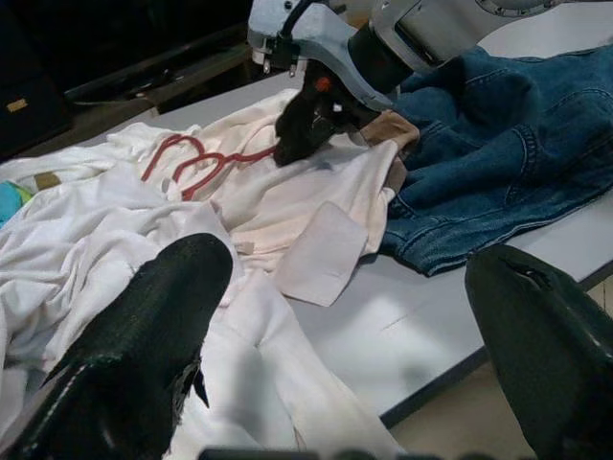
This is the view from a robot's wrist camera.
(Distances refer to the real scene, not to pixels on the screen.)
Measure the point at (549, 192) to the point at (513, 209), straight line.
0.032 m
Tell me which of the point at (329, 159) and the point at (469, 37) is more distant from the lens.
the point at (329, 159)
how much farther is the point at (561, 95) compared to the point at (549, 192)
0.050 m
